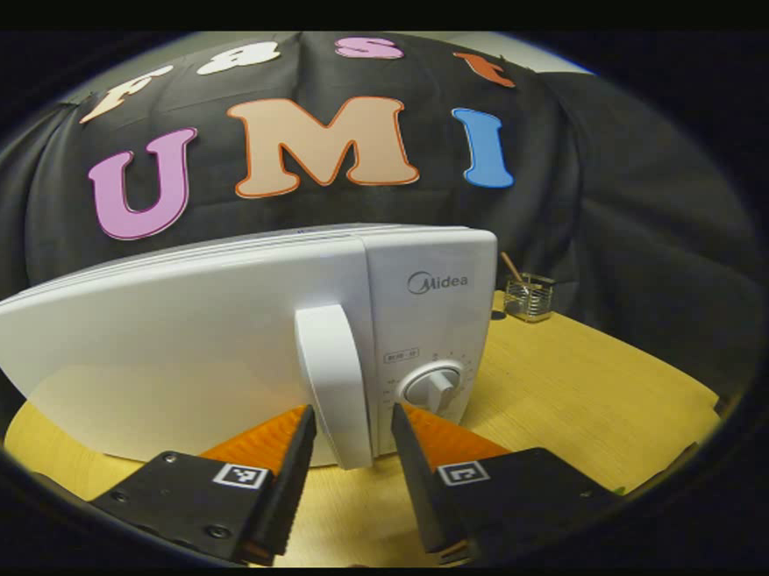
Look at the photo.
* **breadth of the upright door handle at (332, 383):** 24 millimeters.
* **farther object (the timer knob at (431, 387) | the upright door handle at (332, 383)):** The timer knob.
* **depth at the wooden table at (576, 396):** 244 millimeters.
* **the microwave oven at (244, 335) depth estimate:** 128 millimeters.
